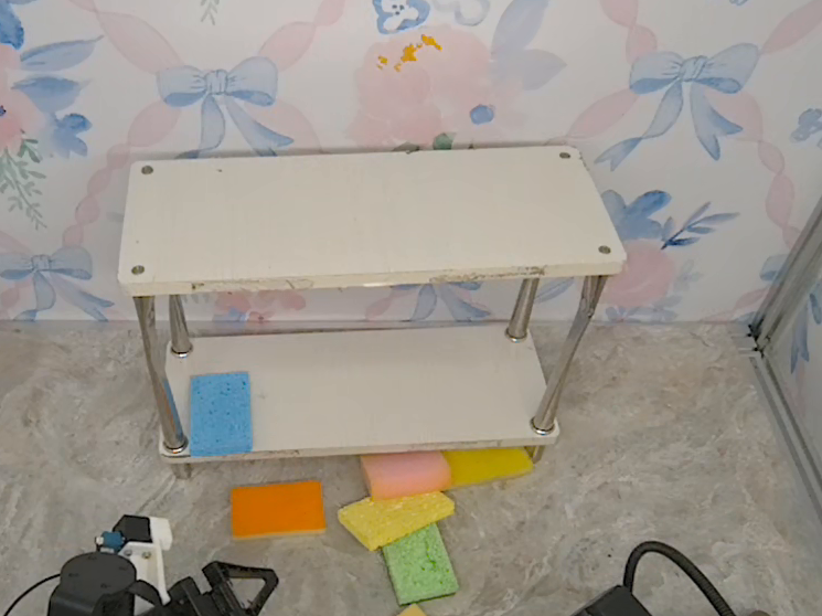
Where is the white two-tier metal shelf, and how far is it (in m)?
(438, 212), 0.856 m
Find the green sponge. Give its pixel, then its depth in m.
(419, 565), 0.967 m
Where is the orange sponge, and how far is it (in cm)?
(265, 509), 102.9 cm
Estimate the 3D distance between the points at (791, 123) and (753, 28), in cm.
15.2
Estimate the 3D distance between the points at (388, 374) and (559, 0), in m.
0.475
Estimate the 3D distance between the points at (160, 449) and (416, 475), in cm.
31.6
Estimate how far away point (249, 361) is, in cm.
111.3
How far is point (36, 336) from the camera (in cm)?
122.7
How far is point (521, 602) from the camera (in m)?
0.957
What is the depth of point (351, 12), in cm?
91.8
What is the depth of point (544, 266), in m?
0.809
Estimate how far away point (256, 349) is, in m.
1.115
